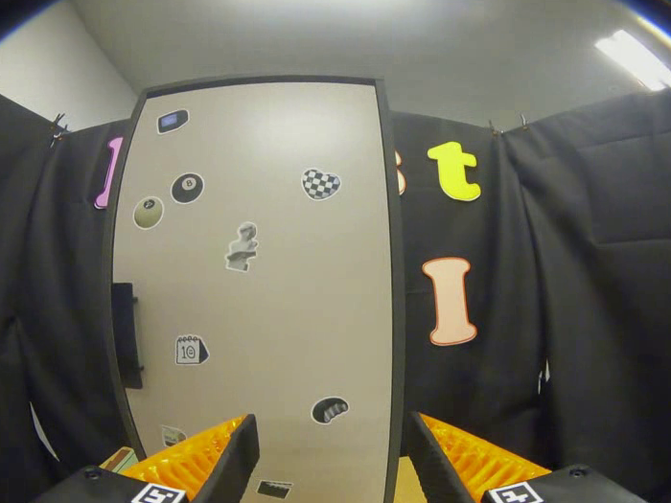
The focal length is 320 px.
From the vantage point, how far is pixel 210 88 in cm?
37.7

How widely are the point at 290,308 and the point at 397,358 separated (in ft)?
0.487

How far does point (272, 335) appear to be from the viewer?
0.337 meters

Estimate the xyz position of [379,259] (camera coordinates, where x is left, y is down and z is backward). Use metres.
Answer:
(-0.052, 0.010, -0.362)

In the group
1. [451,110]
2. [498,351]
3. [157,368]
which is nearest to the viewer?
[157,368]

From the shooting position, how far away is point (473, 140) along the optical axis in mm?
1051

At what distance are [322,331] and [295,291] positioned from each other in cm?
6.2

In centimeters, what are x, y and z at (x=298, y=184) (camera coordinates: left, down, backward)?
(4.5, -9.4, -36.6)

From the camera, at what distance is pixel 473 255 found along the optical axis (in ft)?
3.049

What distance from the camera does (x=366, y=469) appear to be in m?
0.326

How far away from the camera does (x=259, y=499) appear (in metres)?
0.298

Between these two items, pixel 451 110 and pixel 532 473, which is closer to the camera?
pixel 532 473

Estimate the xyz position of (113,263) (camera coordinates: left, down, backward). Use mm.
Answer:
(283, 7, -318)

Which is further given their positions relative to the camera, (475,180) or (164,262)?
(475,180)

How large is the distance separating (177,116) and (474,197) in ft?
3.091

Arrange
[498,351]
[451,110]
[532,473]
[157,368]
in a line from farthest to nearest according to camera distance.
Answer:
[451,110]
[498,351]
[157,368]
[532,473]

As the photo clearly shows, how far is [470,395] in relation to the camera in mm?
814

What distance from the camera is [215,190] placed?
35.3 centimetres

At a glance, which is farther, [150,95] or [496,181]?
[496,181]

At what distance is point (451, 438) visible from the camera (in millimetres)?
99

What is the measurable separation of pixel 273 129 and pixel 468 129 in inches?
38.99

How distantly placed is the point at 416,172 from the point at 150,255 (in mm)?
947

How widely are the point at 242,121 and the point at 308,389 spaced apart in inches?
16.01
